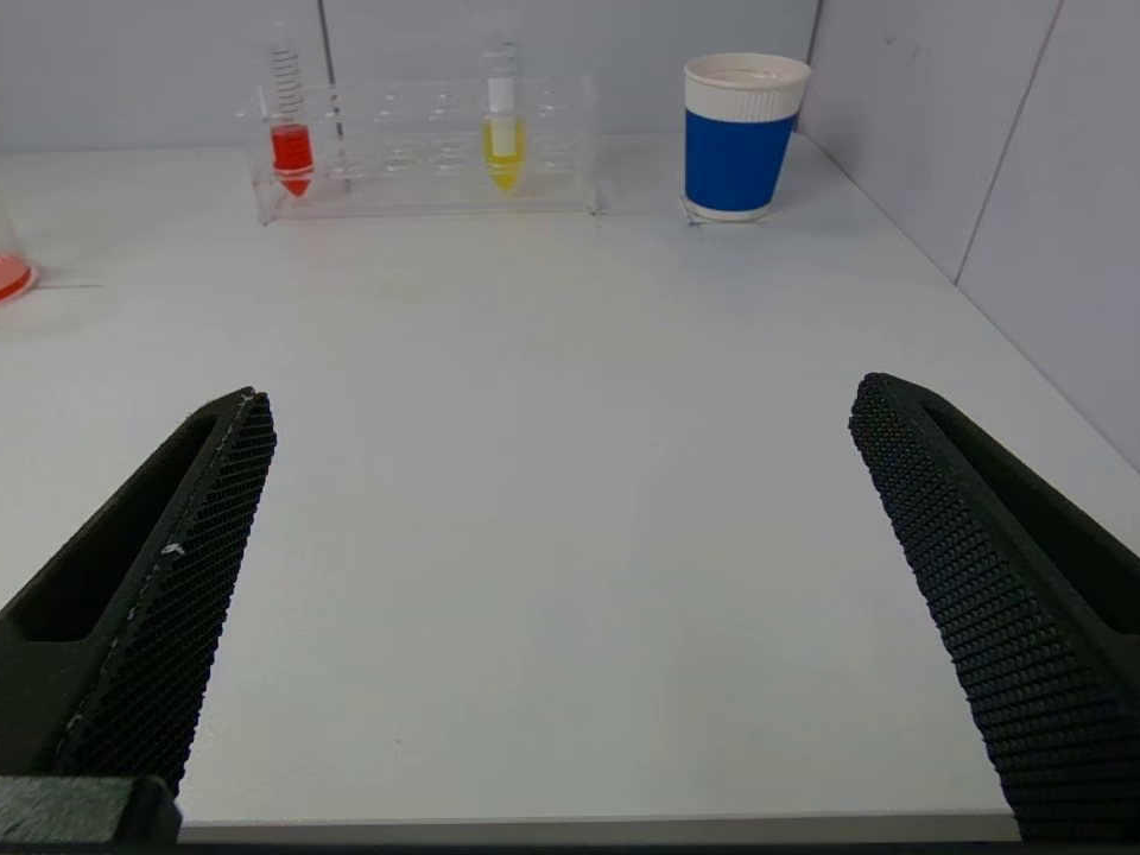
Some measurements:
the paper cup at <742, 93> width (real) = 2.5 inches
length of the paper cup at <742, 93> = 4.3 inches
the paper cup at <742, 93> z-depth = 18.1 inches
